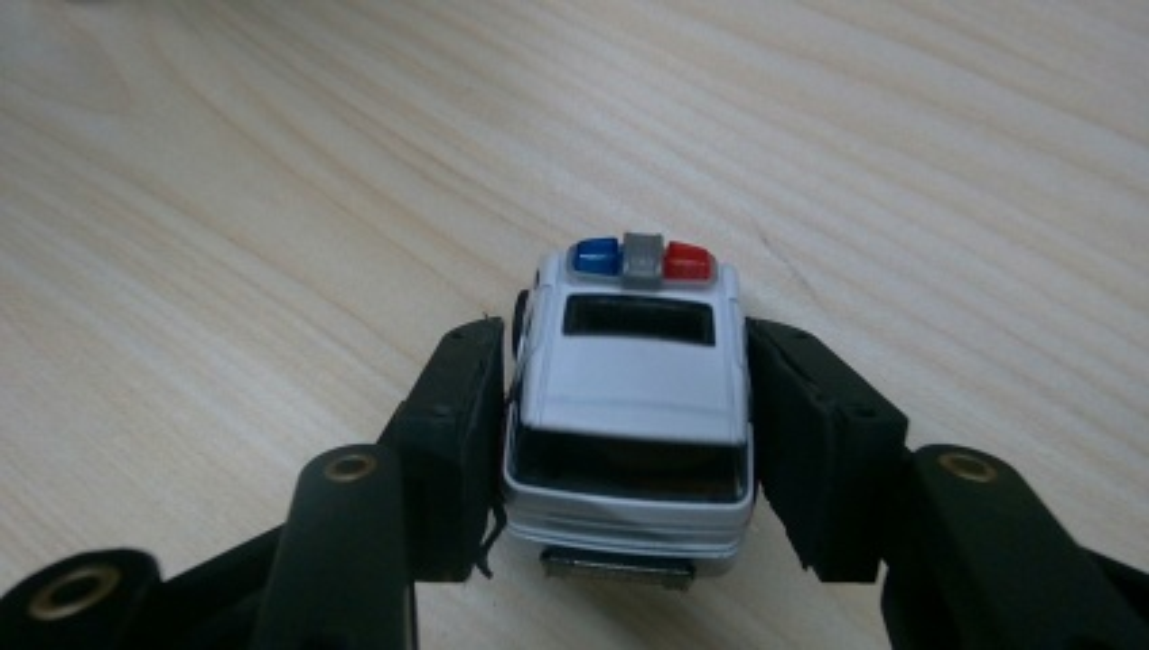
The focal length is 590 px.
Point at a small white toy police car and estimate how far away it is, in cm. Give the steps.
Position in the image: (630, 394)
Edge pixels: (628, 234), (628, 570)
Size in pixels = 570 - 234 = 336 px
Physical size ≈ 5.1 cm
Distance = focal length × physical size / size in pixels = 590 × 5.1 / 336 = 9.0 cm
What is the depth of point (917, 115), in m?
0.143
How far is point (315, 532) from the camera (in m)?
0.057
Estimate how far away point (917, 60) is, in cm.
14.7
